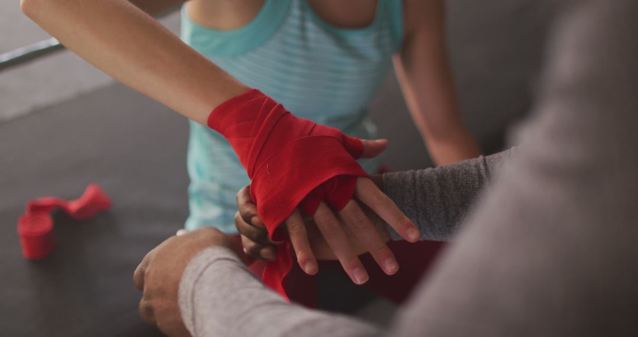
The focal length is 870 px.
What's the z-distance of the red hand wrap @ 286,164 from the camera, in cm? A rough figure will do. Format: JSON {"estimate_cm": 73}
